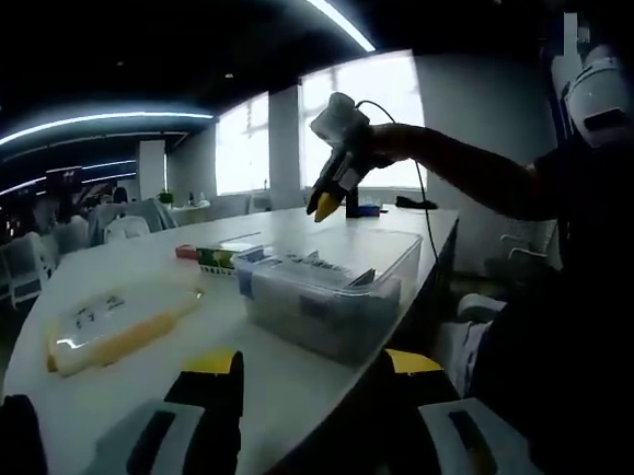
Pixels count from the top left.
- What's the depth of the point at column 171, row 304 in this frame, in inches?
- 9.6 inches
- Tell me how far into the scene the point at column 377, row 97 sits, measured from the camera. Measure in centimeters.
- 234.3 centimeters
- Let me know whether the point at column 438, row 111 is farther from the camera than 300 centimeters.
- no
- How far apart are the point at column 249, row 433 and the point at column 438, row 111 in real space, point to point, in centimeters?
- 273.9 centimeters
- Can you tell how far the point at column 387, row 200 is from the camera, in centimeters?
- 254.5 centimeters
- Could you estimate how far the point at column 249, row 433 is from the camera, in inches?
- 4.0 inches
